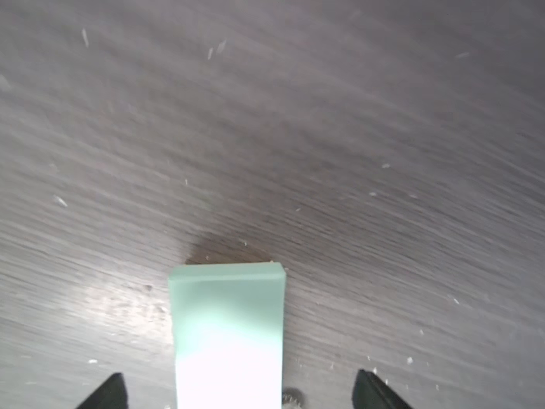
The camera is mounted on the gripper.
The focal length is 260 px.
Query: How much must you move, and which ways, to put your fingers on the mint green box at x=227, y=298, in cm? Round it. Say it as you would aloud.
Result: One centimetre left, one centimetre up and three centimetres forward.
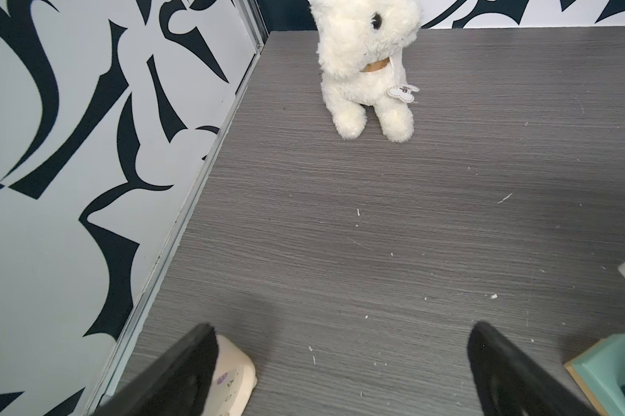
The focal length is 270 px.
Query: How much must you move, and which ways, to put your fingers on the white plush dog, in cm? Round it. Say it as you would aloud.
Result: Three centimetres right, twelve centimetres up and twenty-three centimetres forward.
